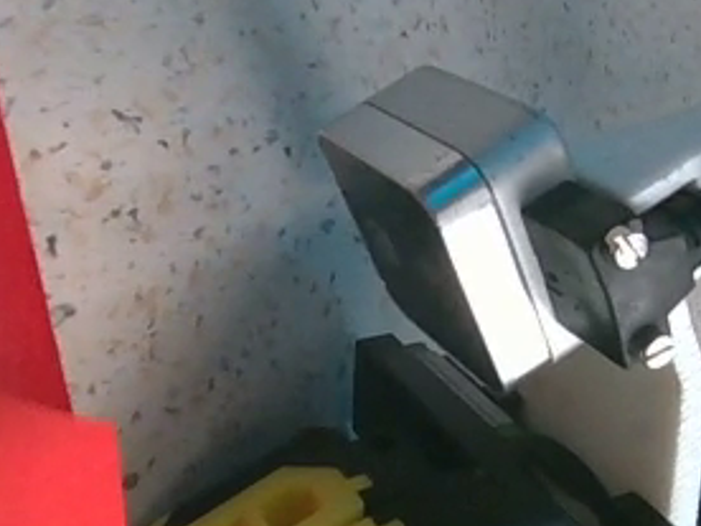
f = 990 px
From the look of it, pixel 582,410 is 17 cm from the camera.
Of pixel 57,107 and pixel 491,176, the lower depth value goes to pixel 491,176.
Looking through the camera, pixel 146,199 is about 18 cm away.
Pixel 115,247 appears at a camera distance of 17 cm.
